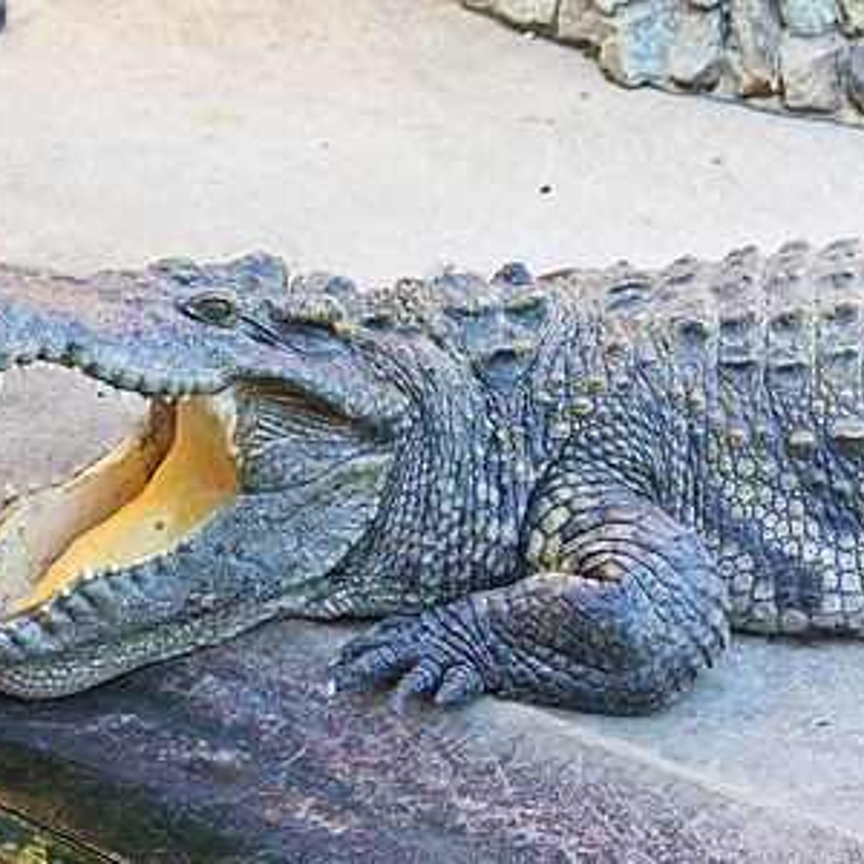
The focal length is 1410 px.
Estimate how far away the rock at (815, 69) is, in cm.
631.2
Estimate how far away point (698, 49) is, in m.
6.61
